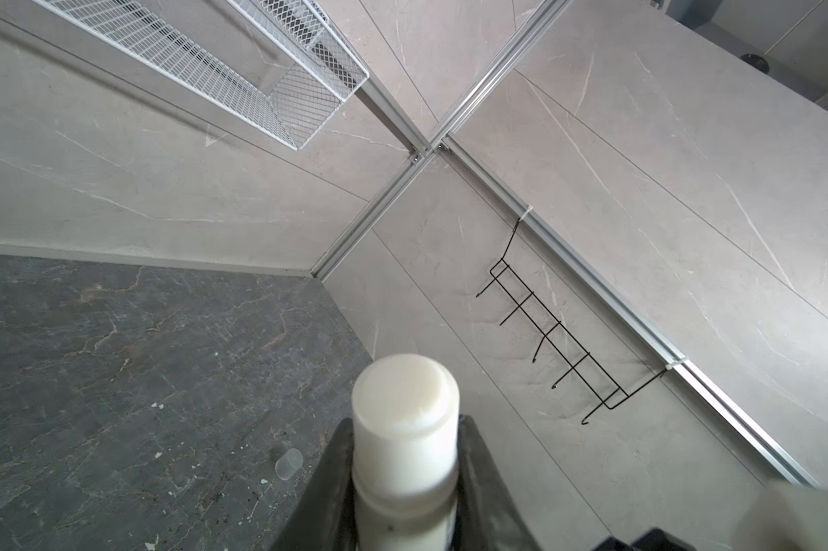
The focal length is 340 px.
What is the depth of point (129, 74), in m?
0.37
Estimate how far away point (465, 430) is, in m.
0.09
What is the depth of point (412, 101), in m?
0.70
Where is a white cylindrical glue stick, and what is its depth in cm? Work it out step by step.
Location: (406, 391)
Endpoints: (353, 460), (457, 460)
Apparent size = 457 - 353 = 104 px
True size: about 2.1 cm
Depth = focal length * true size / apparent size = 340 * 2.1 / 104 = 6.9 cm
